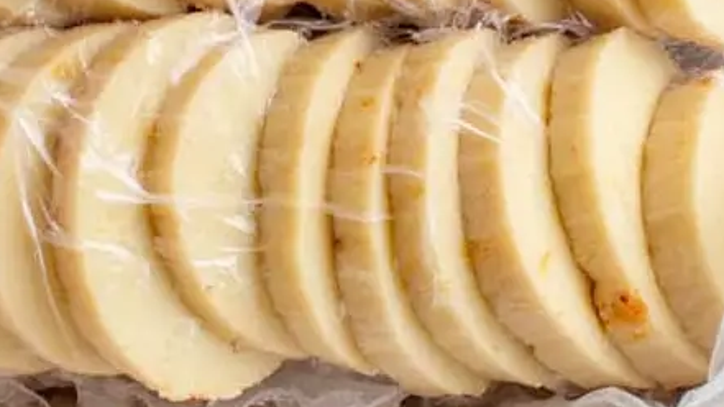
what is distance of the point at x=568, y=199 to the camera
1. 33.6 centimeters
2. 49.0 centimeters
2

Give me the range from the camera to the round bread slice at x=125, y=227.
1. 49.3 centimeters
2. 26.5 centimeters
3. 171.0 centimeters
4. 91.8 centimeters
1

Depth reading at the point at x=122, y=304?
1. 49.1 centimeters
2. 28.7 centimeters
1

Tell me the distance from the camera to the point at x=89, y=73.
1. 94.0 centimeters
2. 49.7 centimeters
2

How far does the point at x=488, y=343 lie from the point of view of this shot?
1. 24.0 centimeters
2. 102.0 centimeters
3. 210.2 centimeters
4. 49.4 centimeters
4

